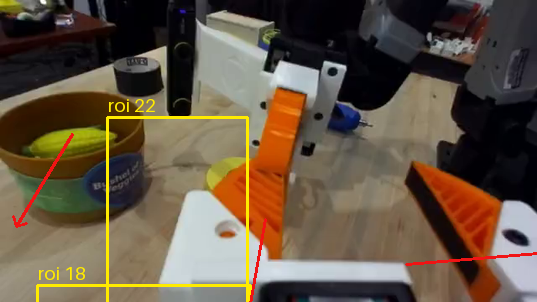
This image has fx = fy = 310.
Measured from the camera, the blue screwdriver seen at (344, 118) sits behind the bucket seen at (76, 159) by 0.266 meters.
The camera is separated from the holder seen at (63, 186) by 0.288 meters.
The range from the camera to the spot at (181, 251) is 0.121 meters.
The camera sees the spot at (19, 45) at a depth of 1.007 meters.
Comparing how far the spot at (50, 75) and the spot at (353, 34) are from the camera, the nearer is the spot at (353, 34).
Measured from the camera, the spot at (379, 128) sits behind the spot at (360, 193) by 0.162 meters.
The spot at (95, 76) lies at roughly 0.626 meters from the camera.
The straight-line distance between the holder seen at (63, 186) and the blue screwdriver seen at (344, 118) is 0.425 meters.
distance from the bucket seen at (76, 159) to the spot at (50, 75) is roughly 2.932 meters
